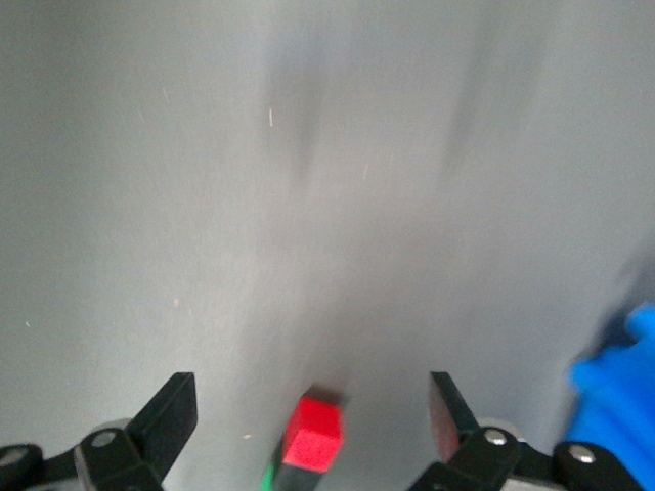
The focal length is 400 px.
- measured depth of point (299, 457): 0.289 m
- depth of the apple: can't see any apple
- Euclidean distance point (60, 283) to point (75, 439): 0.135 m
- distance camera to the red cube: 0.283 m
